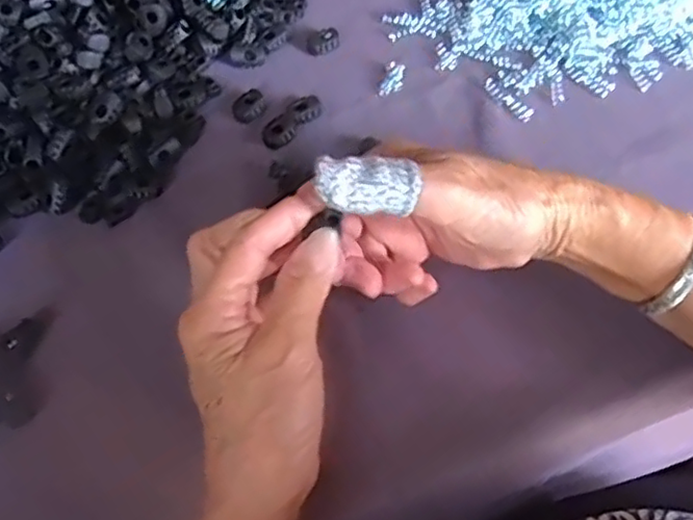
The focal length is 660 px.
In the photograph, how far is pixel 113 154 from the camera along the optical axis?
1.235 ft

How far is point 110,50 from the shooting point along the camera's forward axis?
15.85 inches

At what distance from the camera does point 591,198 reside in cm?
29.6

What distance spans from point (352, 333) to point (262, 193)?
94 mm

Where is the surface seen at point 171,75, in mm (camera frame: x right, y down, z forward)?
(-109, -115, 410)

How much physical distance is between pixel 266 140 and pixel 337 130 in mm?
45

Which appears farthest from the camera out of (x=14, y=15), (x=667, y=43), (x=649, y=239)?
(x=667, y=43)

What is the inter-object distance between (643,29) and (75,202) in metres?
0.379

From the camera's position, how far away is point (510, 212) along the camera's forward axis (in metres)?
0.283

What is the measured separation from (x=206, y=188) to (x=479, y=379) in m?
0.188

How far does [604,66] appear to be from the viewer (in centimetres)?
43.4

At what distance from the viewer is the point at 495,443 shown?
355mm

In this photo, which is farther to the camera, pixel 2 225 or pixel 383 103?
pixel 383 103

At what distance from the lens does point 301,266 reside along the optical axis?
28.2 centimetres

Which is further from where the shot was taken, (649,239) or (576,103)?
(576,103)

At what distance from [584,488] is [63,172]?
0.361m

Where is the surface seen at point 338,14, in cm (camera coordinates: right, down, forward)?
(-0.5, -16.9, 45.0)

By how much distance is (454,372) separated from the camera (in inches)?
14.13

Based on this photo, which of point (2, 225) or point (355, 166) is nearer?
point (355, 166)

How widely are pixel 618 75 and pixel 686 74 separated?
0.147 ft

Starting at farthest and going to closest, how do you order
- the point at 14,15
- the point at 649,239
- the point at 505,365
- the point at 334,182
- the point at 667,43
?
the point at 667,43, the point at 14,15, the point at 505,365, the point at 649,239, the point at 334,182

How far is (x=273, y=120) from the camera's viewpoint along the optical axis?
0.403 m

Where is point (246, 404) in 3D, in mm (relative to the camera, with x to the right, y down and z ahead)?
(-39, 57, 259)
